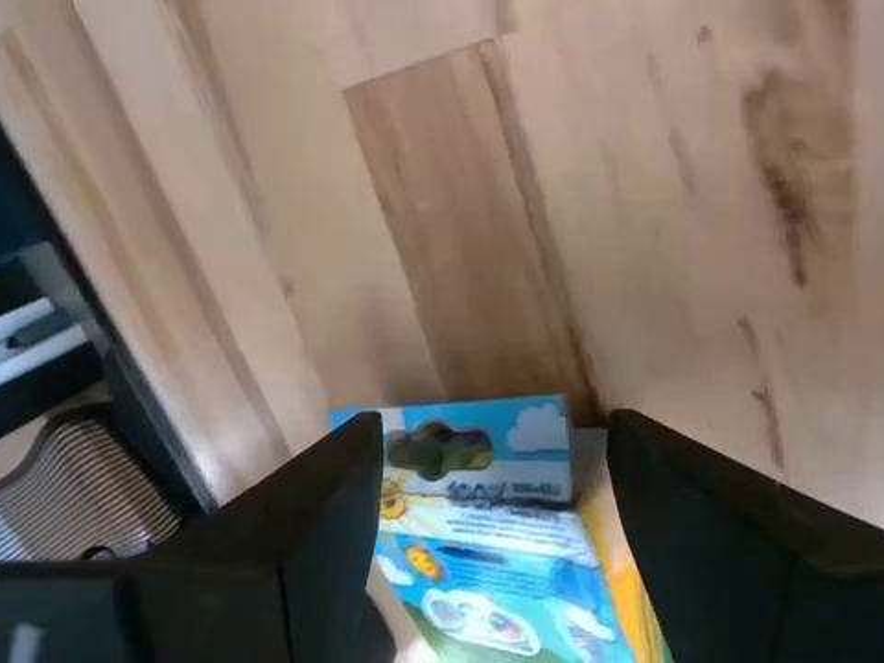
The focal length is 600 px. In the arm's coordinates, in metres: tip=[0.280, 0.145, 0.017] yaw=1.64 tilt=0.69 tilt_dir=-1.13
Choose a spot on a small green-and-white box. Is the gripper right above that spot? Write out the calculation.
Small green-and-white box: pixel (488, 535)
Spot straight below the gripper: (530, 404)
Gap right in the image ≈ 0.001 m
Gap up in the image ≈ -0.024 m
Image right, in the arm's axes = (cos(yaw), sin(yaw)) = (cos(1.64), sin(1.64)) = (-0.069, 0.998)
Image up, in the arm's axes = (-sin(yaw), cos(yaw)) = (-0.998, -0.069)
Move = gap right × image right + gap up × image up = 0.001 × (-0.069, 0.998) + (-0.024) × (-0.998, -0.069) = (0.024, 0.003) m
Goal = tip + move = (0.280, 0.145) + (0.024, 0.003) = (0.304, 0.148) m
Distance to move = √(0.024² + 0.003²) = 0.024 m
Lined up (within 0.02 m)? 0.024 ≥ 0.02, so no
